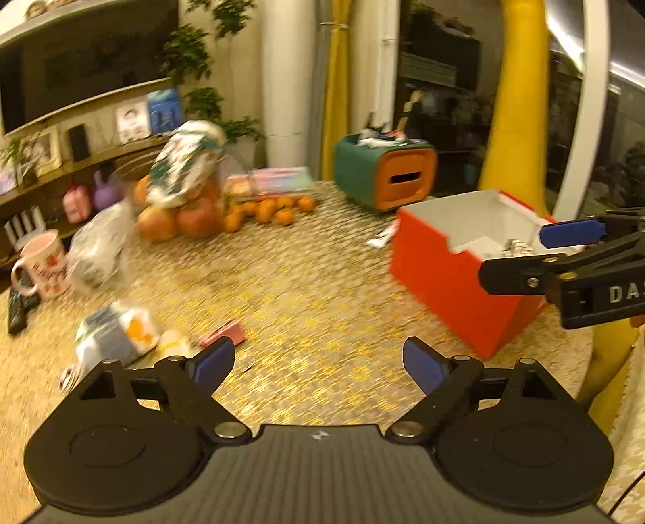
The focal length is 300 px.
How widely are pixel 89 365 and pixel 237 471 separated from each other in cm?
33.8

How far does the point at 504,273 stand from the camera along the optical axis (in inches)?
5.59

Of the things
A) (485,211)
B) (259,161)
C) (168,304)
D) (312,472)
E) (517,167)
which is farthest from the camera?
(259,161)

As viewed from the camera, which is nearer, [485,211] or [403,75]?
[485,211]

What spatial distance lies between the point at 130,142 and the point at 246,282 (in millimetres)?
1609

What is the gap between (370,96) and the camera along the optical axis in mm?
1477

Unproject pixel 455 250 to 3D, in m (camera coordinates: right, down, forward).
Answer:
(0.247, -0.033, 0.508)

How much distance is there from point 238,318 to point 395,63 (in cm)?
157.2

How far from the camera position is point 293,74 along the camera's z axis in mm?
1411

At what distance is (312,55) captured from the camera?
1368mm

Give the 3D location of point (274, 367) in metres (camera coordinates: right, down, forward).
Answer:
(-0.048, 0.108, 0.315)

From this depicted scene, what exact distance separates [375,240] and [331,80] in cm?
127.7

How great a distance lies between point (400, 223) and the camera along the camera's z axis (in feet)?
1.302

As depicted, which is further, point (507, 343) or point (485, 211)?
point (485, 211)

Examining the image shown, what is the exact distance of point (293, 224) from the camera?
0.575 metres

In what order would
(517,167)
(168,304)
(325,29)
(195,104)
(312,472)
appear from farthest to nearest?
(195,104)
(325,29)
(517,167)
(168,304)
(312,472)

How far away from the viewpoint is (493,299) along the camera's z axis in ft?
0.940

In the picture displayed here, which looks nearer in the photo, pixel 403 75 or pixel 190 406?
pixel 190 406

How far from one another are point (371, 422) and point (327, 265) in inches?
10.17

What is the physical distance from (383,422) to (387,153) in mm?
442

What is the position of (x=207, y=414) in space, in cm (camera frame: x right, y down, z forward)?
(-2.7, 3.6, 6.4)

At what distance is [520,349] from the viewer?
0.323 meters

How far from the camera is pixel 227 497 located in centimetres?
3.9
